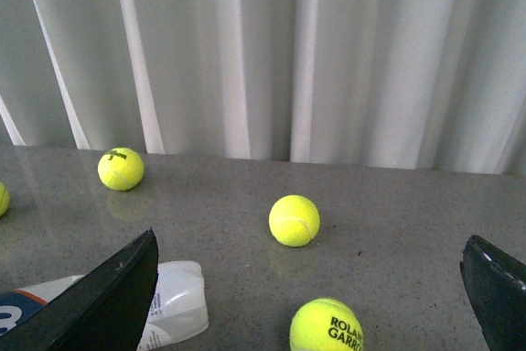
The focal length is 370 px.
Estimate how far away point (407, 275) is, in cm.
44.8
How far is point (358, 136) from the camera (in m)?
0.685
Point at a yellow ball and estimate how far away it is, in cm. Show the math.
Pixel: (325, 330)
Endpoints: (290, 337), (362, 337)
Size in the image = 362 - 290 = 72 px
True size: about 6.3 cm
Distance = focal length * true size / size in the image = 370 * 6.3 / 72 = 32.4 cm
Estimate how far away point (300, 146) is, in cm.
67.1
